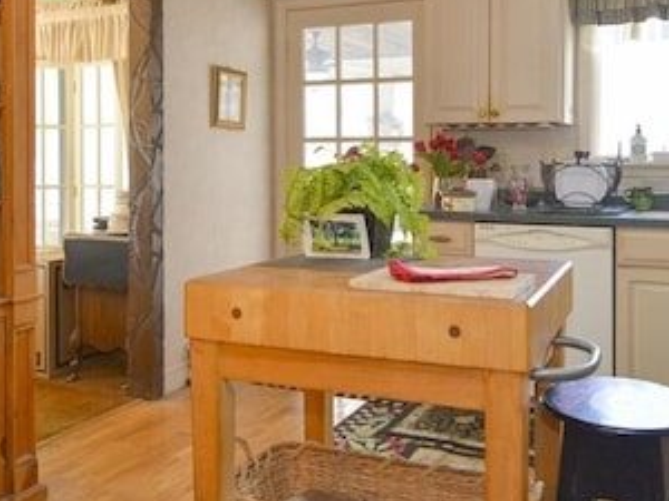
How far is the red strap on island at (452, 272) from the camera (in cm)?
151.1
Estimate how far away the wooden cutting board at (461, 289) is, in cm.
145.0
